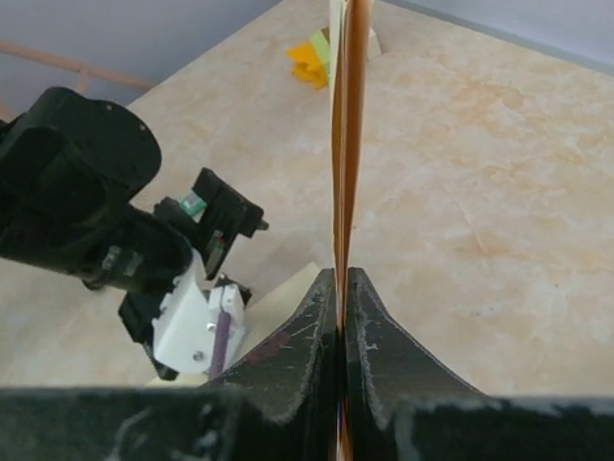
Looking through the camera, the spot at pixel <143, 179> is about 33 cm away.
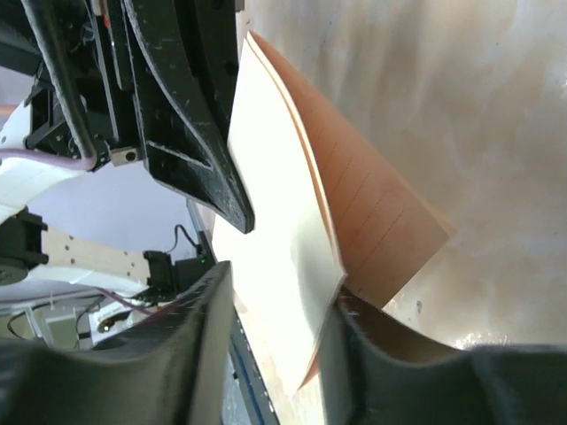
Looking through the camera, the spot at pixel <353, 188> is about 13 cm away.
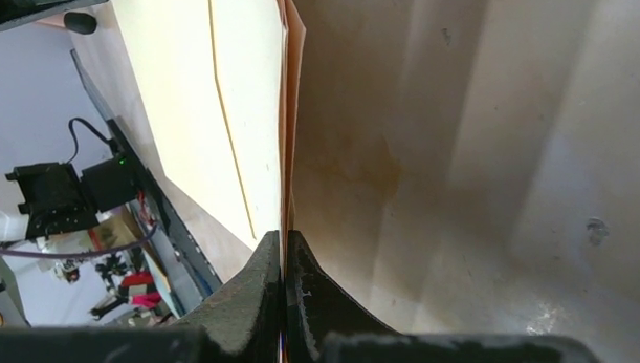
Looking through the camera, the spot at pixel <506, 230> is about 10 cm away.
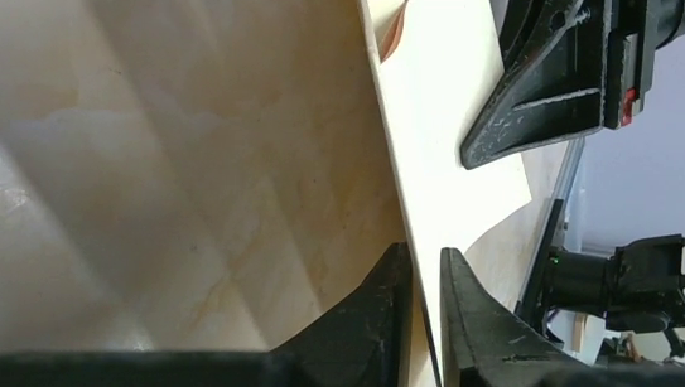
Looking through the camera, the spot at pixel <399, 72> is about 20 cm away.
